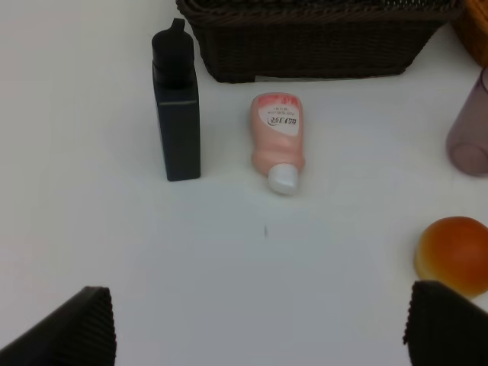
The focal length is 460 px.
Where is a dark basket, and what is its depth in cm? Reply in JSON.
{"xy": [306, 46], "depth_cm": 49.1}
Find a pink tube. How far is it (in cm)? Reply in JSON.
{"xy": [276, 137], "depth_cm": 44.7}
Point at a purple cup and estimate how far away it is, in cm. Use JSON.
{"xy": [468, 129], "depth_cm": 45.2}
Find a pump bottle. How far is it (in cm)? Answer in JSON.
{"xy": [177, 113], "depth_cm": 37.5}
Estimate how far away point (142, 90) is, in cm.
51.4
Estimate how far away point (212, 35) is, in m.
0.463
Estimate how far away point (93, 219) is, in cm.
41.7
